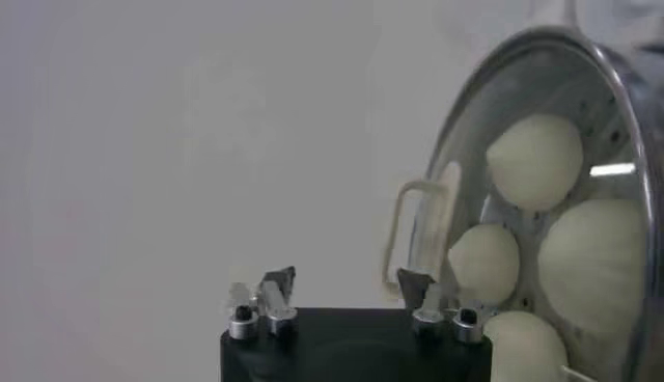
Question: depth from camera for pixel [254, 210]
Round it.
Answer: 62 centimetres

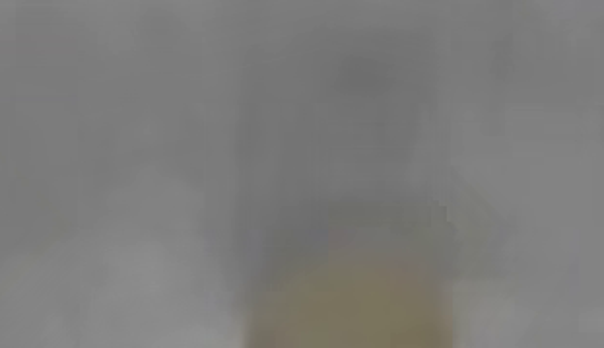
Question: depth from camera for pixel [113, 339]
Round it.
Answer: 23 centimetres

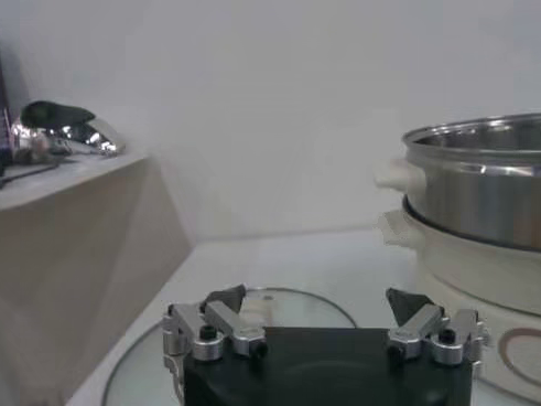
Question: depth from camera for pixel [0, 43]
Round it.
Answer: 74 centimetres

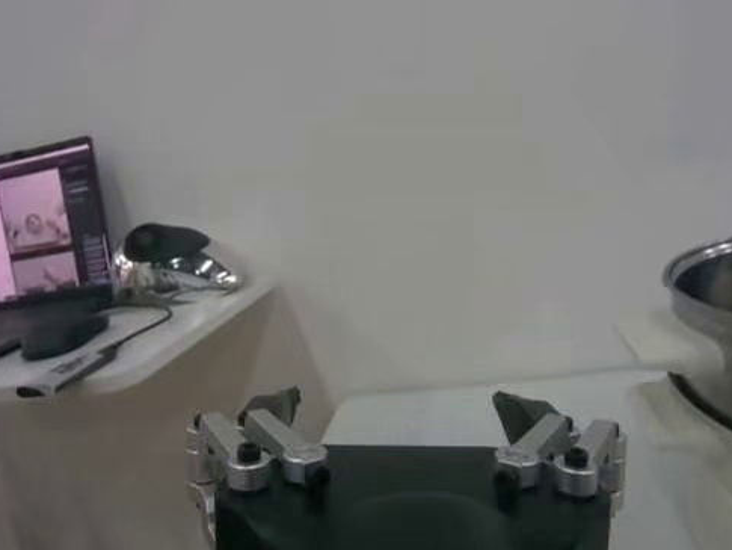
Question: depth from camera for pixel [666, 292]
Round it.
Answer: 65 centimetres

